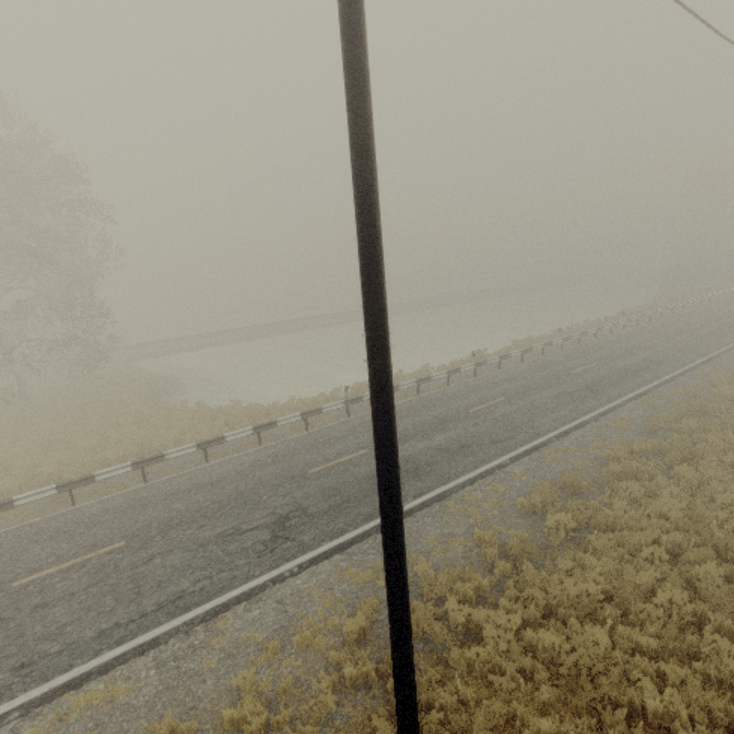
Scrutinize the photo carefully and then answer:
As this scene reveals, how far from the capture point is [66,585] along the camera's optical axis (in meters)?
10.3

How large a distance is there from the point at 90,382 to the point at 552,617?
3204 centimetres

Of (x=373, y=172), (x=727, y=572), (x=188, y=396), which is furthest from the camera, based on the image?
(x=188, y=396)

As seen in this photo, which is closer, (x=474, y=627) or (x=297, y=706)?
(x=297, y=706)

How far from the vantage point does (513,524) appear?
446 inches

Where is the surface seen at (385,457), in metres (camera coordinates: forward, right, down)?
(5.08, 0.21, 0.98)

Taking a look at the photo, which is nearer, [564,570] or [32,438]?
[564,570]

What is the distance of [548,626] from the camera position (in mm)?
8366

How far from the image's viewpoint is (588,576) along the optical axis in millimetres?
9020

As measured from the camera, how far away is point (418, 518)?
11978mm

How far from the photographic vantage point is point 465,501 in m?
12.4

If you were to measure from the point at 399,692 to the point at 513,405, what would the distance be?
14.7 m

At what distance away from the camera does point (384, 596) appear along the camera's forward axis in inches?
366

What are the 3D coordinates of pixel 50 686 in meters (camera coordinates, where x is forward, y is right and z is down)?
(7.80, -5.13, 5.21)

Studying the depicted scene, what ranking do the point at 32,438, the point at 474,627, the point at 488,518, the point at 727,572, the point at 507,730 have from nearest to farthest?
the point at 507,730 < the point at 474,627 < the point at 727,572 < the point at 488,518 < the point at 32,438

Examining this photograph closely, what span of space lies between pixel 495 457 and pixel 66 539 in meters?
11.9

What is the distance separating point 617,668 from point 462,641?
2465mm

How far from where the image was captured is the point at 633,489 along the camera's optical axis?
11.6 m

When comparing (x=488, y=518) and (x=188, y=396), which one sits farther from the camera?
(x=188, y=396)
